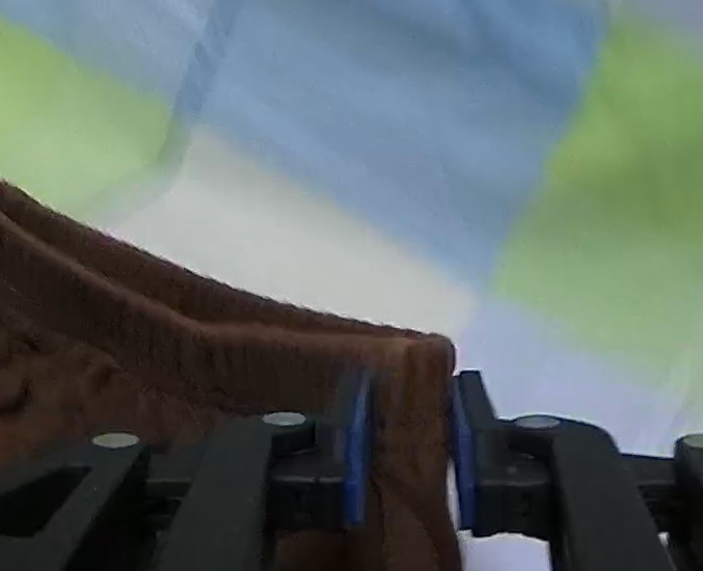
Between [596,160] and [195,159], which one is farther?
[195,159]

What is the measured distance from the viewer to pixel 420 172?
282 millimetres

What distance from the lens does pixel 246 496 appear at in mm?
80

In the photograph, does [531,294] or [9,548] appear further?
[531,294]

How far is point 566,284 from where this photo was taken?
27.1cm

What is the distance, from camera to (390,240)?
29.5 centimetres

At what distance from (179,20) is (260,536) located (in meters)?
0.27

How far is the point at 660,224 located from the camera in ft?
0.82

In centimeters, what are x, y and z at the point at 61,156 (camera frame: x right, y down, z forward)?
(-13.8, -5.8, 34.4)

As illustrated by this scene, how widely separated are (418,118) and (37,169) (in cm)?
19.0

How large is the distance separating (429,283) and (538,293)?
42 mm

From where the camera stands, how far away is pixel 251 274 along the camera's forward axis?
1.061ft

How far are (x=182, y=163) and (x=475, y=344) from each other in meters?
0.14

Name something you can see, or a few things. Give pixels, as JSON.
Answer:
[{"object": "shorts", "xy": [1, 361]}]

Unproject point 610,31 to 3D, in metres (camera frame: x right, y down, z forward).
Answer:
(0.086, -0.085, 0.239)

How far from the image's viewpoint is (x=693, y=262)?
0.818 feet

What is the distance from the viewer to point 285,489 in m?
0.09

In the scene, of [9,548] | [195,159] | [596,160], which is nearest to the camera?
[9,548]
